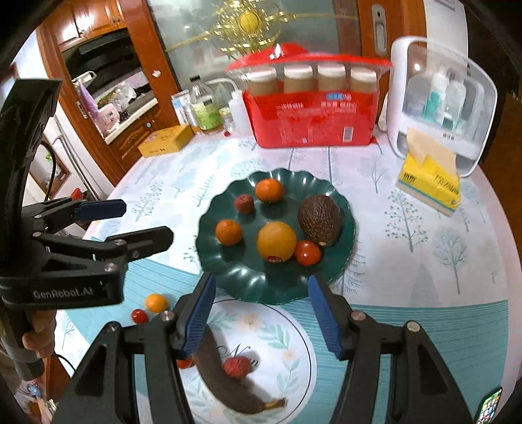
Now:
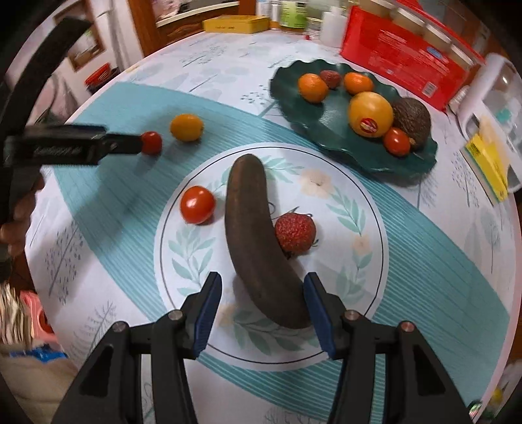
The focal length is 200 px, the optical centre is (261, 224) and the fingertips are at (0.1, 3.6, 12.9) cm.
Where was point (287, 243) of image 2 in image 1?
[233, 375]
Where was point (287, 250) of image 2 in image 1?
[235, 378]
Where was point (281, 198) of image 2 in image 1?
[228, 341]
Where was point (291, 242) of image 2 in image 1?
[234, 374]
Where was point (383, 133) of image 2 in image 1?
[291, 254]
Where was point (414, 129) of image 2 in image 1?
[320, 235]
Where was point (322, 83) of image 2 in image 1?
[233, 224]
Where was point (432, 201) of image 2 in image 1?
[358, 283]
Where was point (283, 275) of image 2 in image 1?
[236, 395]
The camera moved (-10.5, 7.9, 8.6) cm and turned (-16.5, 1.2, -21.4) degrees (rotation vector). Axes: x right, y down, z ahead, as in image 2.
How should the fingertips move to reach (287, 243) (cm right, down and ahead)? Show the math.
Same point in image 1: (233, 375)
Lens distortion: too large to triangulate
Depth ~ 13.2 cm
Right of the camera = (x - centre x) * depth / focal length = (287 - 261) * 13.2 / 200 = 1.7 cm
Down from the camera = (y - centre y) * depth / focal length = (243 - 224) * 13.2 / 200 = 1.3 cm
Offset = (right, down, depth) - fingertips = (1.7, 1.3, 13.2) - (0.1, 3.6, 12.9) = (1.6, -2.3, 0.3) cm
Is that point where the fingertips would close? no
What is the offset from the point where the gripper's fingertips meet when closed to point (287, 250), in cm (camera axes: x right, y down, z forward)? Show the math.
Same point in image 1: (235, 378)
Lens distortion: too large to triangulate
Depth ~ 13.6 cm
Right of the camera = (x - centre x) * depth / focal length = (287 - 261) * 13.6 / 200 = 1.8 cm
Down from the camera = (y - centre y) * depth / focal length = (250 - 224) * 13.6 / 200 = 1.8 cm
Offset = (right, down, depth) - fingertips = (1.8, 1.8, 13.6) - (0.1, 3.6, 12.9) = (1.7, -1.8, 0.7) cm
Is that point where the fingertips would close? maybe
